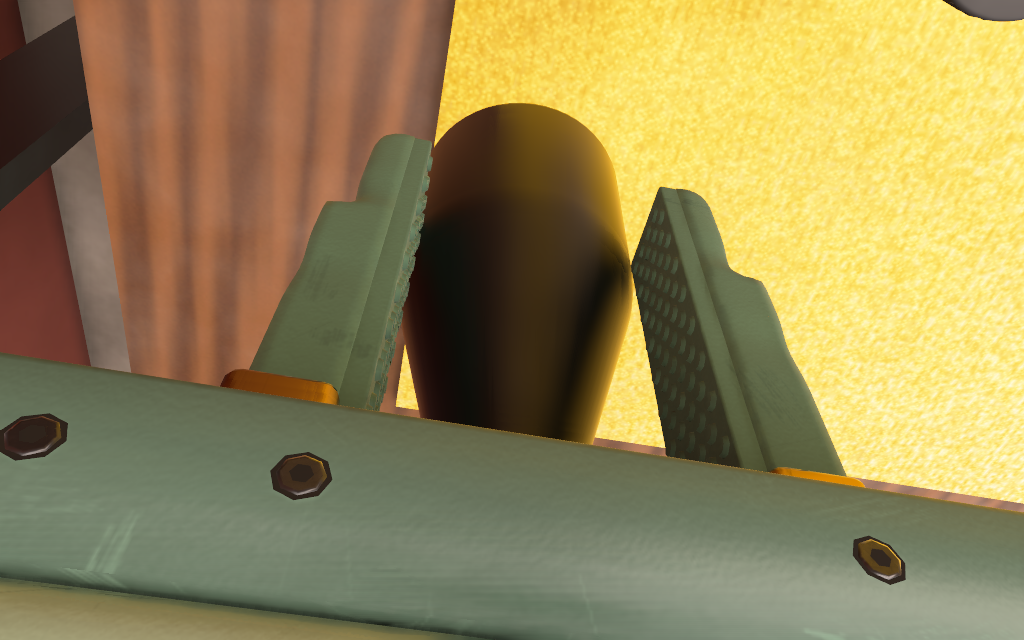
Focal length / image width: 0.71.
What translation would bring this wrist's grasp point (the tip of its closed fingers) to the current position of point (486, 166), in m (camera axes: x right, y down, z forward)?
(-0.011, -0.009, 0.006)

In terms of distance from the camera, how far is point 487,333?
0.416 feet

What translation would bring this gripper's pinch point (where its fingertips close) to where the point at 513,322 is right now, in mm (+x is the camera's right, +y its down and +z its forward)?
(-5, 24, -23)

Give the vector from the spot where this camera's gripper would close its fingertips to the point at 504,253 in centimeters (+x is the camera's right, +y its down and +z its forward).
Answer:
(-0.6, 1.1, -1.4)

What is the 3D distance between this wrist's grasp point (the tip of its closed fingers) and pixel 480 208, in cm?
1.3

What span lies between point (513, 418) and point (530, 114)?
0.087 m

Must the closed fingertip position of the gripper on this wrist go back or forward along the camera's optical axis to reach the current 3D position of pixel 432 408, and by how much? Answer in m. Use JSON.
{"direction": "back", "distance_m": 0.025}

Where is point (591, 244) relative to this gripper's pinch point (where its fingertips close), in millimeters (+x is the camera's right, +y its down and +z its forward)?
(10, 9, -7)

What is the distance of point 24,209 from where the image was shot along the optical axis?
3.552 ft

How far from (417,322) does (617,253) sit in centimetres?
4.3

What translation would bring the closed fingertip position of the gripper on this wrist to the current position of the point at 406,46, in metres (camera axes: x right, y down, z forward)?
(-0.048, -0.089, 0.152)

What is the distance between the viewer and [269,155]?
1.095ft

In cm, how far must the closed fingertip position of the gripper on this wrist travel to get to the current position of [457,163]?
2.4

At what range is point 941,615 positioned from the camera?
6.2 cm

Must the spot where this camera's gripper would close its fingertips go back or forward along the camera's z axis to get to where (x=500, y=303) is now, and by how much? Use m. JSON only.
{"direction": "back", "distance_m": 0.021}

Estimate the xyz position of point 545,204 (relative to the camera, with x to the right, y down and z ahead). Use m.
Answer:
(0.007, -0.023, 0.145)

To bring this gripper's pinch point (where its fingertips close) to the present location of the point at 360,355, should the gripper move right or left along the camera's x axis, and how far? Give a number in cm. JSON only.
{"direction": "left", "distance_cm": 2.4}

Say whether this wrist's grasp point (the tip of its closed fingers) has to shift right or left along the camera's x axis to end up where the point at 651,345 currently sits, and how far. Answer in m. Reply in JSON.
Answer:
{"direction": "right", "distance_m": 0.020}

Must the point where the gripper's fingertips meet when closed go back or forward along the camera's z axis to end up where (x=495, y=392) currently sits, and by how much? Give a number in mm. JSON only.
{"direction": "back", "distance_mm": 31}

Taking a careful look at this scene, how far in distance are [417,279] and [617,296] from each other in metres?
0.040
